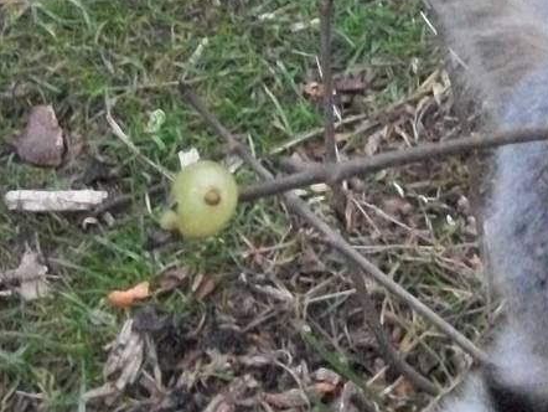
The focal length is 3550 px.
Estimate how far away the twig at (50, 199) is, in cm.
182.0
